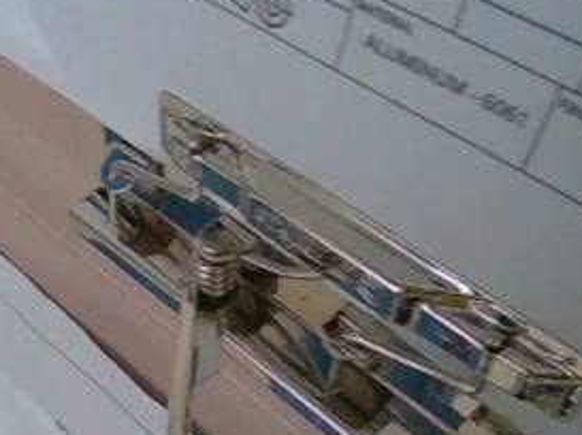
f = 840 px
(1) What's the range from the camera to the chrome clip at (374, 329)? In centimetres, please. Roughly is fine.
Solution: It's about 11 centimetres away.
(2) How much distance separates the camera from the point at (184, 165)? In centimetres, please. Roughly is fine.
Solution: About 13 centimetres from the camera.
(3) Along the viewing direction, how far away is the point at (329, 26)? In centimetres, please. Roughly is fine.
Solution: I'd say 10 centimetres.
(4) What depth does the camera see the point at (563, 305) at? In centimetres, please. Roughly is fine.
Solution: The depth is 9 centimetres.
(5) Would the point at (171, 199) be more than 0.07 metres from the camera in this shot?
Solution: yes
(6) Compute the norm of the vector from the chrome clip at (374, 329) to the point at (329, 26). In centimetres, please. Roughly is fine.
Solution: I get 4 centimetres.
